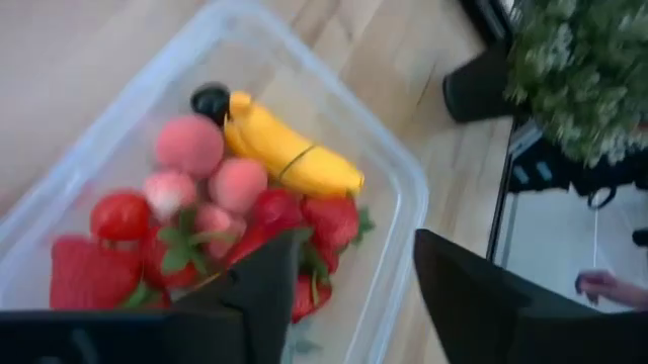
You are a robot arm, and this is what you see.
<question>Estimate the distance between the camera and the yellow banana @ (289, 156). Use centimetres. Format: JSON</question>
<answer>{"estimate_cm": 19.3}</answer>
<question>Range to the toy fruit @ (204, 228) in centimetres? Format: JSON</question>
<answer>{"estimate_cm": 16.3}</answer>
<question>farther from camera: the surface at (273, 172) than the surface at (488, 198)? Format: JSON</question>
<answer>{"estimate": false}</answer>
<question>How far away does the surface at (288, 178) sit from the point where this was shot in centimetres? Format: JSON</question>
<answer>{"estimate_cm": 19.7}</answer>
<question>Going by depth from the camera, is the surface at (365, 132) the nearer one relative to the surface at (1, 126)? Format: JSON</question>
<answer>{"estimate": false}</answer>
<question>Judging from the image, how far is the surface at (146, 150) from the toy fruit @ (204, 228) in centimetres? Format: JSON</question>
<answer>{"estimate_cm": 5.7}</answer>
